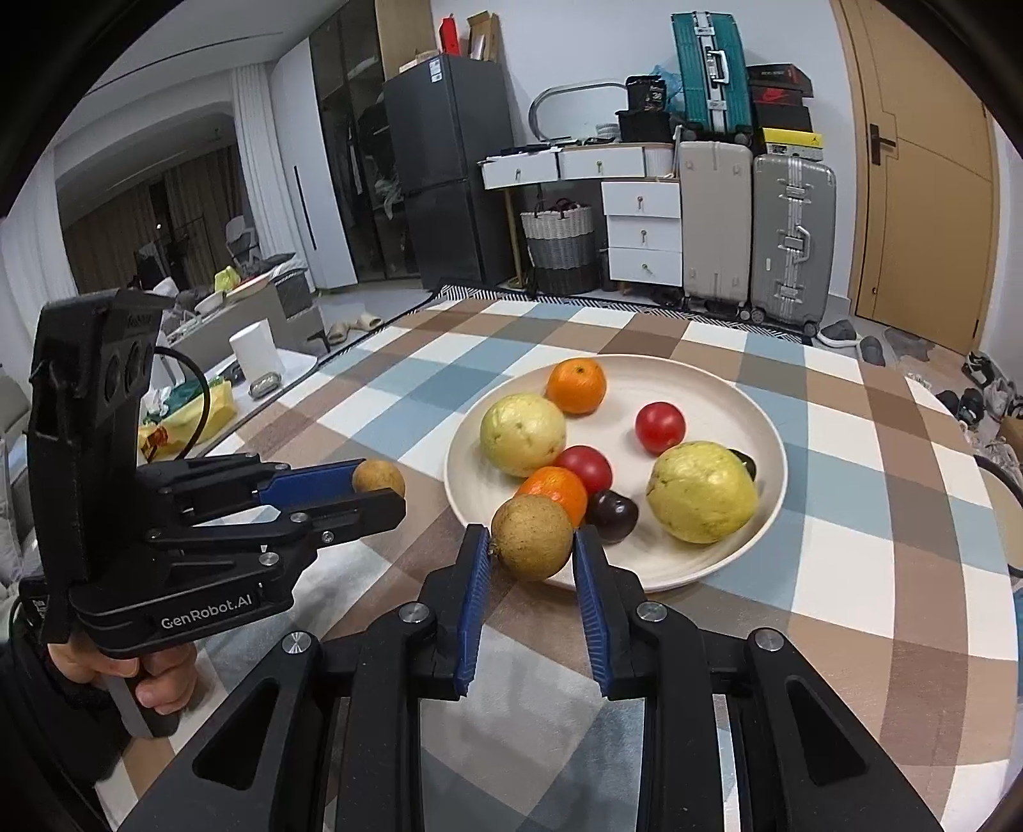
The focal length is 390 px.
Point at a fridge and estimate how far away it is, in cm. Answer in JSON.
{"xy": [449, 116], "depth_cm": 162.1}
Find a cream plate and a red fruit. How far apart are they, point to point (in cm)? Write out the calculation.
Cream plate: at (719, 411), depth: about 24.9 cm
Red fruit: at (587, 463), depth: about 20.0 cm
Gap in the image plane: about 10.7 cm
Depth gap = 24.9 - 20.0 = 4.9 cm
Straight-line distance = sqrt(gap in the image plane^2 + depth gap^2) = sqrt(10.7^2 + 4.9^2) = 11.8 cm
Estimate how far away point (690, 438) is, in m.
0.243
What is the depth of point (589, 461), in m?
0.200
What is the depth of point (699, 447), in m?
0.166
